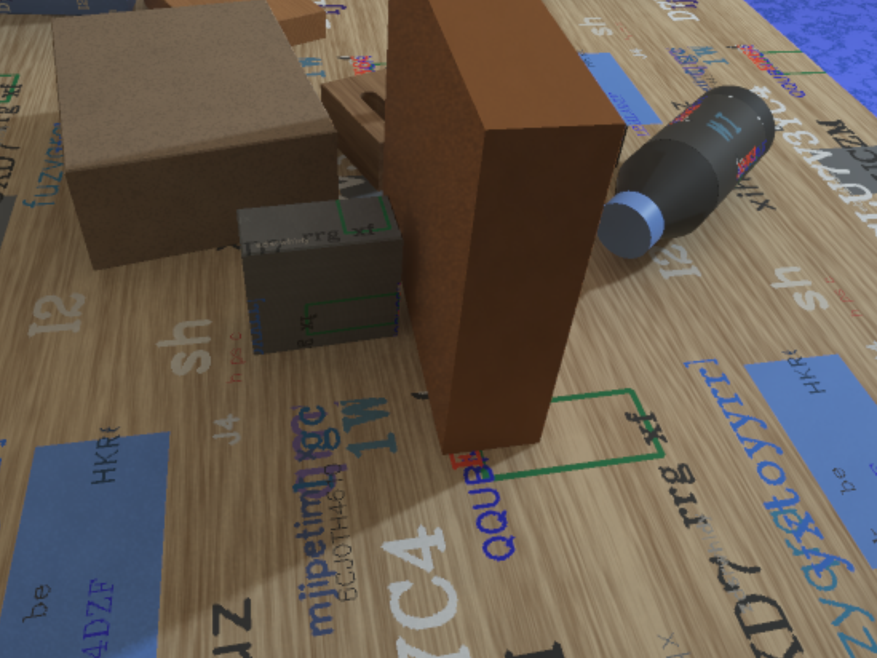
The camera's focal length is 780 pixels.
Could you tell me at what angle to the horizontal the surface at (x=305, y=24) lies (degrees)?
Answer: 89 degrees.
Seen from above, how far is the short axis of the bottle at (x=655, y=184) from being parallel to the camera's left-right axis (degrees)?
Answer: 34 degrees.
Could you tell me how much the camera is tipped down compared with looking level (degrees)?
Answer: 47 degrees.
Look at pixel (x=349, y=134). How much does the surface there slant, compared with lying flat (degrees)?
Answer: 90 degrees.
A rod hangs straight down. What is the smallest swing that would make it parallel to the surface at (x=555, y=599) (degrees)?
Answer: 90 degrees.
